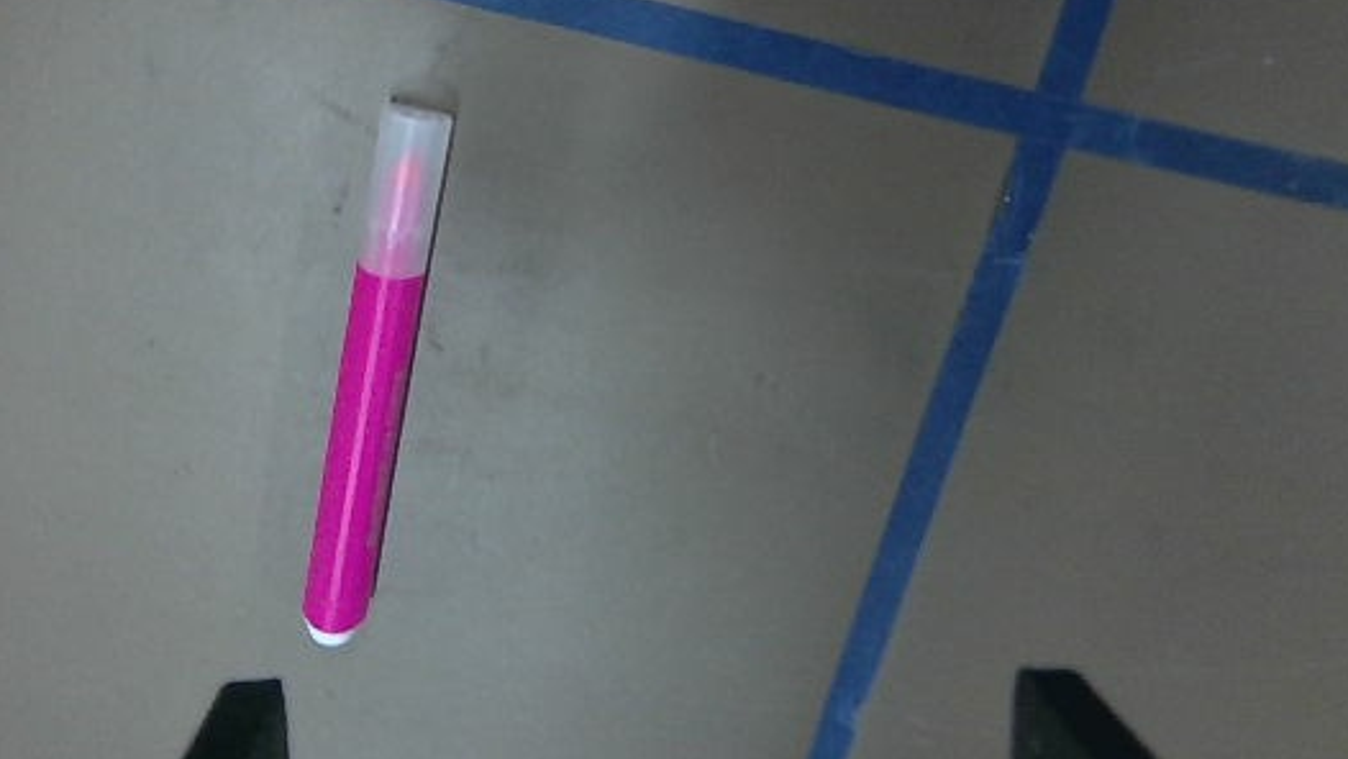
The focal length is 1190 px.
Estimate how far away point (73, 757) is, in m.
0.32
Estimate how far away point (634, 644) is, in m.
0.30
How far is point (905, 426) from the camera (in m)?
0.28
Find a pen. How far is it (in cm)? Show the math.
Position in the image: (370, 408)
Opposite edges: (331, 646), (420, 102)
Apparent span = sqrt((420 - 331)^2 + (646 - 102)^2) = 551 px
True span: about 13.4 cm
Depth = focal length * true span / apparent span = 1190 * 13.4 / 551 = 28.9 cm
